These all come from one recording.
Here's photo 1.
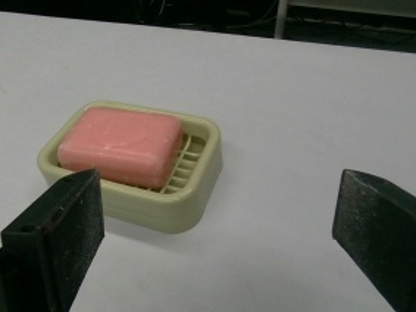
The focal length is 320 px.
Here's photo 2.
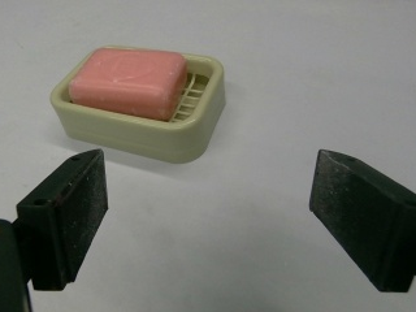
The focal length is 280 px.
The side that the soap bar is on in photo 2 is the left.
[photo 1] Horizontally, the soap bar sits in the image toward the left.
